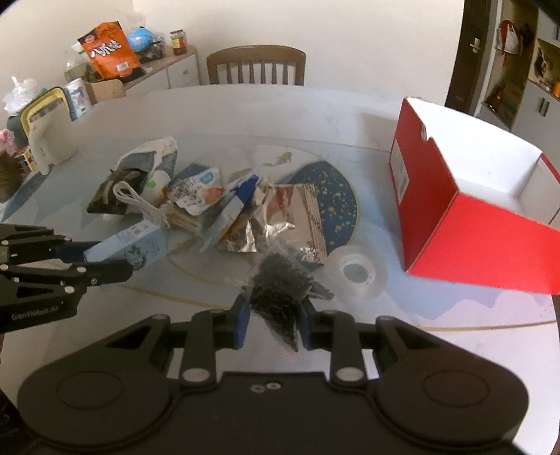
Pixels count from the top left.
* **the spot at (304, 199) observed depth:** 25.8 cm
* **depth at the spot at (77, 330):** 17.7 cm
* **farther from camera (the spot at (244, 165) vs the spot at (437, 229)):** The spot at (244, 165)
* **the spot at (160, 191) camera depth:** 26.3 cm
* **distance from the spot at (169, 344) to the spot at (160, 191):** 22.6 cm
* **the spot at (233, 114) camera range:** 44.4 cm
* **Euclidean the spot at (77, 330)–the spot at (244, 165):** 28.1 cm
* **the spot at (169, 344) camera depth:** 8.1 cm
